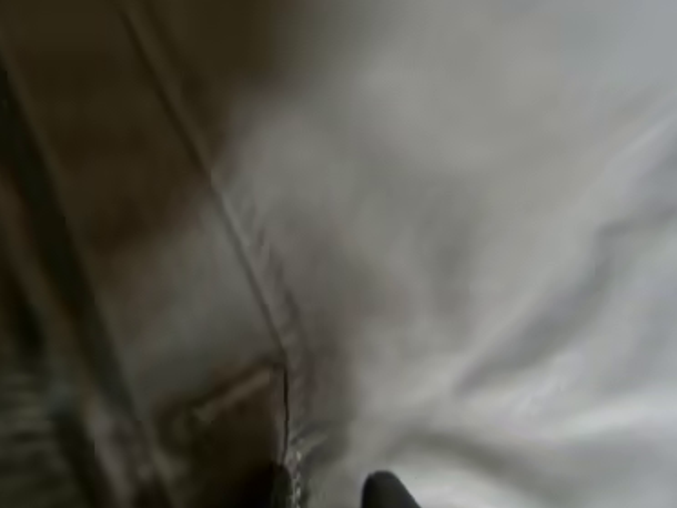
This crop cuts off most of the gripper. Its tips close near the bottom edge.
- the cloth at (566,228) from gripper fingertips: 0.06 metres
